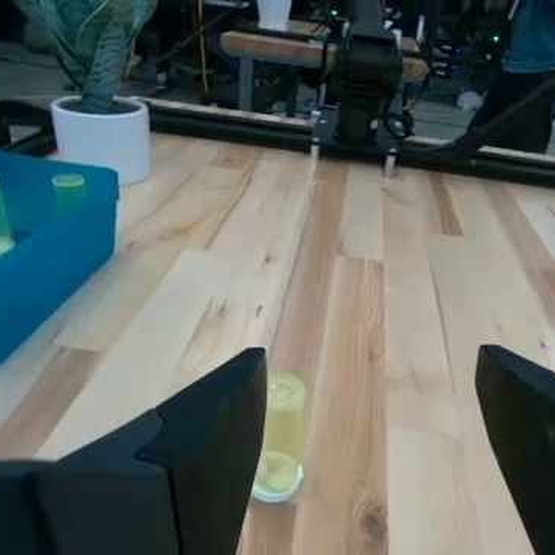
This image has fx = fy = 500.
Prompt: What's the distance between the gripper's fingertips and the pale yellow bottle at (x=278, y=470), in centimeters? Leave out the unit.
Response: 15.1

